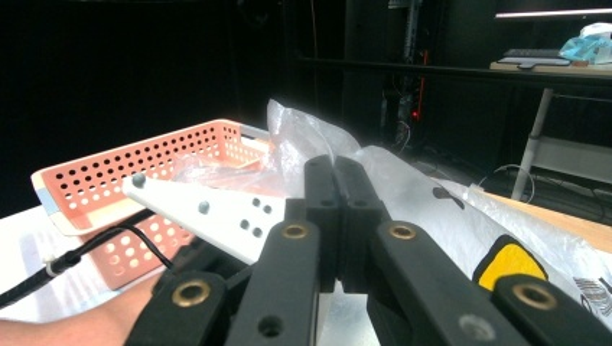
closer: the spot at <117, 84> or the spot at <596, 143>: the spot at <117, 84>
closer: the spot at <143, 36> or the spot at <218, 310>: the spot at <218, 310>
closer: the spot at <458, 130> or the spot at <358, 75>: the spot at <358, 75>
